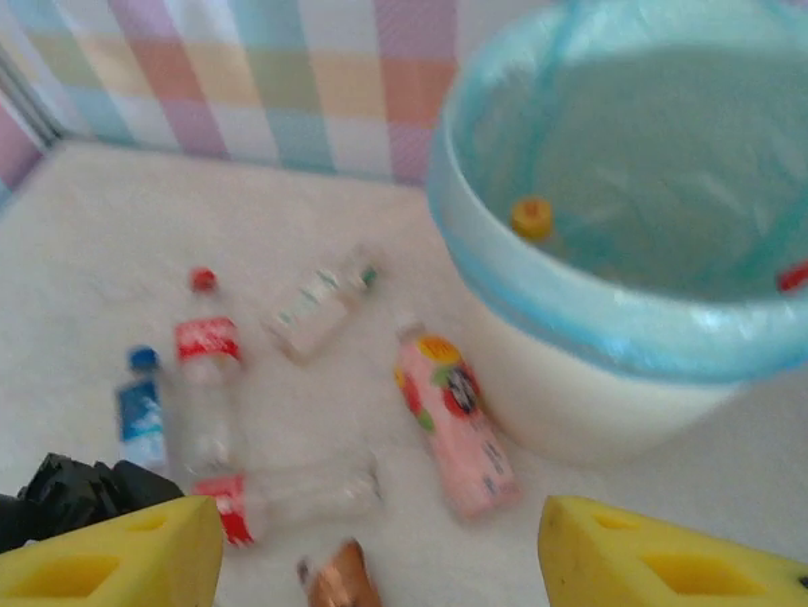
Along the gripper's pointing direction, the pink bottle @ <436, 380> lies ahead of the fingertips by 0.344 m.
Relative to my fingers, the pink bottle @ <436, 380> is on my right.
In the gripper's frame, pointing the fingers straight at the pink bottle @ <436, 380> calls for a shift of 0.056 m right and 0.186 m down.
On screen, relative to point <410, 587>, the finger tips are higher.
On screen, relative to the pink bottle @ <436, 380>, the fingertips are lower.
